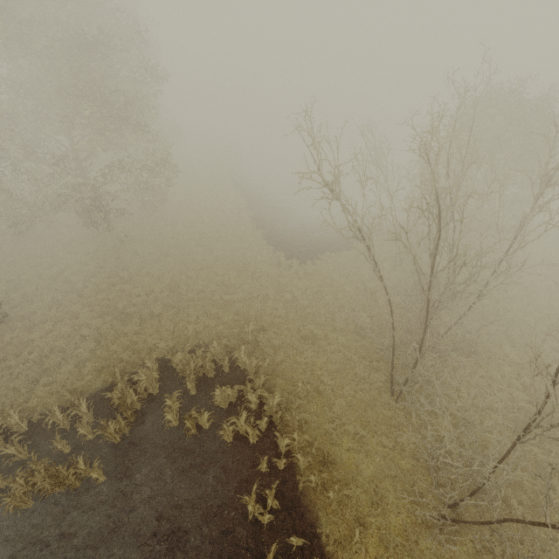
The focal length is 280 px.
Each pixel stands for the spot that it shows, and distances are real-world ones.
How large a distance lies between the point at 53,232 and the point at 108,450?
22211mm

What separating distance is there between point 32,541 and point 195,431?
19.1 feet

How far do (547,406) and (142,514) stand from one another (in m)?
17.4

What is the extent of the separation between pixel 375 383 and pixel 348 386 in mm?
1505

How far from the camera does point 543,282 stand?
1972cm

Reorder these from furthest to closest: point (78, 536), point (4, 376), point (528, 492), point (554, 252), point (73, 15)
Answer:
1. point (554, 252)
2. point (73, 15)
3. point (4, 376)
4. point (528, 492)
5. point (78, 536)

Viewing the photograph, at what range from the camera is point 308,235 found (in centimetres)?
2558

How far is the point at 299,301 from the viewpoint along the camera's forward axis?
18172 millimetres

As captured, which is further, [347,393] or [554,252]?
[554,252]

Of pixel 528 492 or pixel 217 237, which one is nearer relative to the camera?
pixel 528 492

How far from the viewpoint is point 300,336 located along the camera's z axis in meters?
15.7

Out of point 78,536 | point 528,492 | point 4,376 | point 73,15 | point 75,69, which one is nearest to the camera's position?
point 78,536

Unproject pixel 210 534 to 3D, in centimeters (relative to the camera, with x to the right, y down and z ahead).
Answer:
(-235, 872, 957)

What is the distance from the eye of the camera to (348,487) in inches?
417

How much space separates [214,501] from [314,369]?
6971 millimetres

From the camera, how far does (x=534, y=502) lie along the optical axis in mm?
10031

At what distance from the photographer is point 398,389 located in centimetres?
1350

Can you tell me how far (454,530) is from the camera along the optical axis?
9.21 m

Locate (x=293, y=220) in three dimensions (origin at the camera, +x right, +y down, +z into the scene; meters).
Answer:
(1.44, -5.88, 27.89)

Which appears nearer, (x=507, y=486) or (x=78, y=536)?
(x=78, y=536)

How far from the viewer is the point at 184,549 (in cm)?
927

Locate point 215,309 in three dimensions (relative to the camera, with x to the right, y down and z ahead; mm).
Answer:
(-3994, 1875, 17391)

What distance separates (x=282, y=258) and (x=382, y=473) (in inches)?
574
